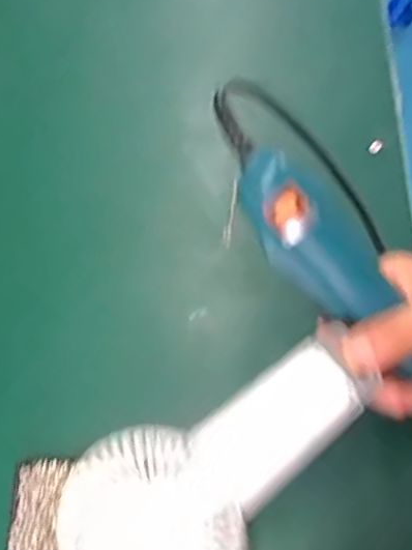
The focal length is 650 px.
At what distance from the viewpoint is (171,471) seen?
12.02 inches

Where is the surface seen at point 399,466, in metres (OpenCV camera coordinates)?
(0.131, 0.130, 0.437)

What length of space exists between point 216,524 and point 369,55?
594mm

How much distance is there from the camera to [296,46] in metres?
0.73

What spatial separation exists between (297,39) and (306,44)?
12 mm

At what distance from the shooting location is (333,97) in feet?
2.52

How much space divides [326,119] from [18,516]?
0.57m

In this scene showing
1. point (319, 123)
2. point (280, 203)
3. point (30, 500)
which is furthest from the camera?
point (319, 123)

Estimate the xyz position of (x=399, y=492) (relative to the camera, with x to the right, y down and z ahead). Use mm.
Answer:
(129, 145, 430)

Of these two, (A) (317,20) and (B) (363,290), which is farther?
(A) (317,20)

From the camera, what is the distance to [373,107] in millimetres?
771

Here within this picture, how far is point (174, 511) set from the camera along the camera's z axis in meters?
0.29

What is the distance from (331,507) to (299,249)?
0.18 meters

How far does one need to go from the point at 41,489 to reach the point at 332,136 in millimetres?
552

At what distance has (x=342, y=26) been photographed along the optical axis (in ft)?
2.35

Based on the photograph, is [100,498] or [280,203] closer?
[100,498]

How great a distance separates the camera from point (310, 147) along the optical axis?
1.297 feet

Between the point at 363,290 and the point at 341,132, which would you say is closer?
the point at 363,290

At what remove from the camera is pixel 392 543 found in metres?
0.41

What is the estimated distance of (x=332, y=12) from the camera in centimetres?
70.7

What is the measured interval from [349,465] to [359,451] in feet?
0.04

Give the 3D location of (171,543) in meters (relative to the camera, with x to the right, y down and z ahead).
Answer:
(-0.015, 0.118, 0.286)

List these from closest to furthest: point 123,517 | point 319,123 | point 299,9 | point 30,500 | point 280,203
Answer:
point 123,517, point 280,203, point 30,500, point 299,9, point 319,123
